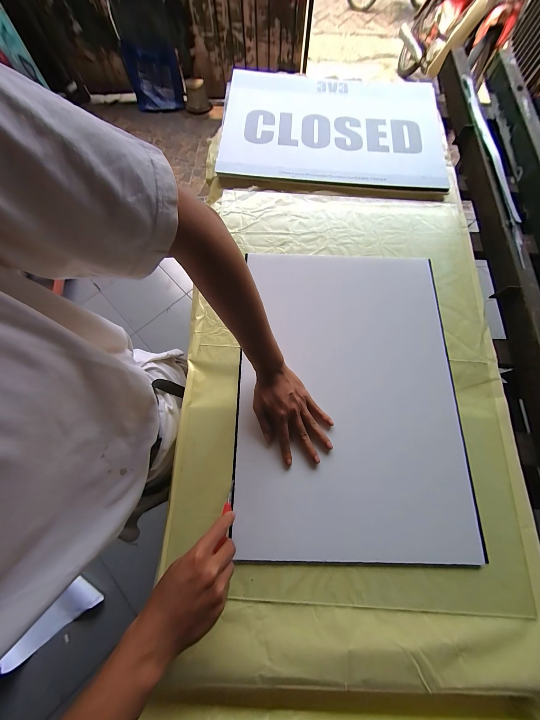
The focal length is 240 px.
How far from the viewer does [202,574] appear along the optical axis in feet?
0.94

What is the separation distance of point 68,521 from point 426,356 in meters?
0.63

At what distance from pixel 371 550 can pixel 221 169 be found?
86.4 centimetres

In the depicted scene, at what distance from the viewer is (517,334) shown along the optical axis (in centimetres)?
50.8

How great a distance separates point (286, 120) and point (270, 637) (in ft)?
3.68

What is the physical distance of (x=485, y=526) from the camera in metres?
0.42

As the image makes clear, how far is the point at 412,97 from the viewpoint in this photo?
2.254ft

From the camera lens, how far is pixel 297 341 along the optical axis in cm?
63.1

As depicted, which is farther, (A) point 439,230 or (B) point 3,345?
(A) point 439,230

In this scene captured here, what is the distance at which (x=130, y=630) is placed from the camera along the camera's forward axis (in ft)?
0.86

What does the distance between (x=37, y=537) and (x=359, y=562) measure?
0.43 meters

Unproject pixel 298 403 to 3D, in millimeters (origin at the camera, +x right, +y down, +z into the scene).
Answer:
(53, 80, 436)

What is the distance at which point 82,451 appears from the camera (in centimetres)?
26.6

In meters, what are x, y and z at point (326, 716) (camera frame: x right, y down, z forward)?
(0.088, 0.553, 0.372)

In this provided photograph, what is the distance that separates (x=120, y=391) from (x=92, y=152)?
0.770ft

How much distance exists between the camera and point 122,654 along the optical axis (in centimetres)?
24.9

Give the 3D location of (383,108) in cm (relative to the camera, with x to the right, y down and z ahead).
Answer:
(32.0, -70.7, 67.4)

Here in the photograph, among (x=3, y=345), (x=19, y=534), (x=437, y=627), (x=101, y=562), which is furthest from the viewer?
(x=101, y=562)

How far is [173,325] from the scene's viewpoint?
1592 mm

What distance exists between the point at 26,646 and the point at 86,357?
1.74 meters

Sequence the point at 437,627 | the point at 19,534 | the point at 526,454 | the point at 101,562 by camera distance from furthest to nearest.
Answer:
the point at 101,562, the point at 526,454, the point at 437,627, the point at 19,534

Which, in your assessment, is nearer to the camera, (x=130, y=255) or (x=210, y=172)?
(x=130, y=255)

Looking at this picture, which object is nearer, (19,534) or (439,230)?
(19,534)
